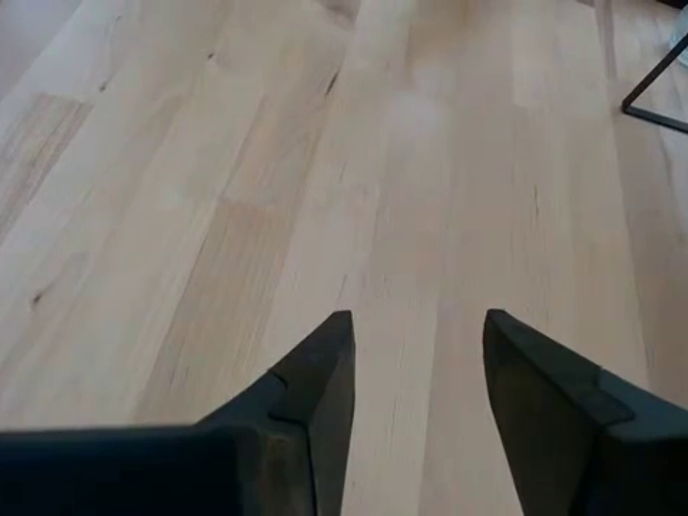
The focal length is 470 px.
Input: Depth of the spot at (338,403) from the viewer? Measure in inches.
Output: 3.1 inches.
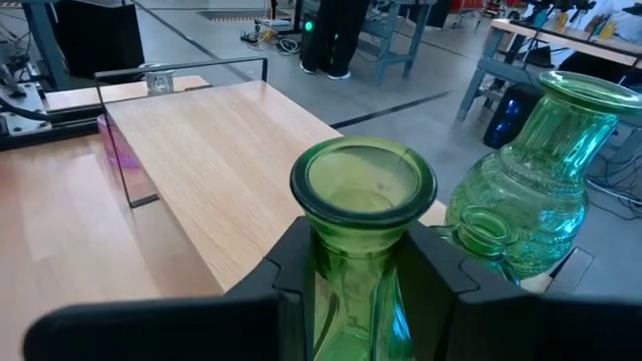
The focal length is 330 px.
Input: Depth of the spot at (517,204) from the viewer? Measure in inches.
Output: 7.1 inches.
